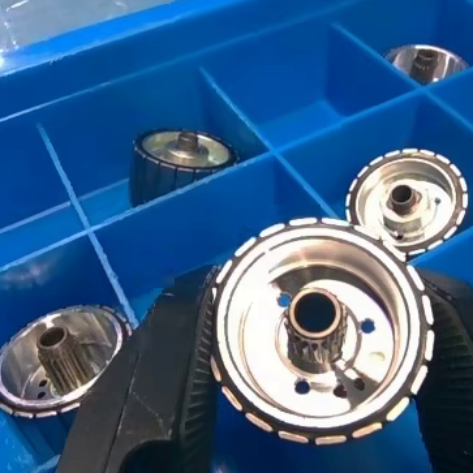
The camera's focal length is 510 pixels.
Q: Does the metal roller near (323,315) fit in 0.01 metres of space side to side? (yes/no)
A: No.
